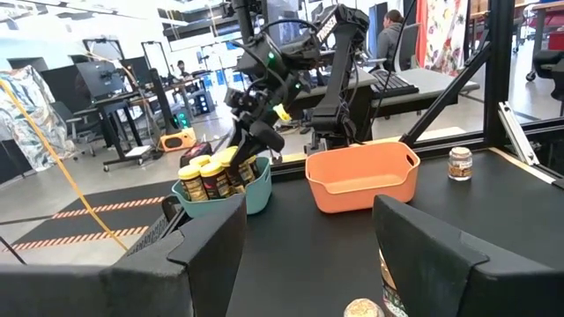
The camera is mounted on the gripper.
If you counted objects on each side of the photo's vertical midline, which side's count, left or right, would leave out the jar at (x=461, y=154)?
Left.

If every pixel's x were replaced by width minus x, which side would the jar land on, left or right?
Left.

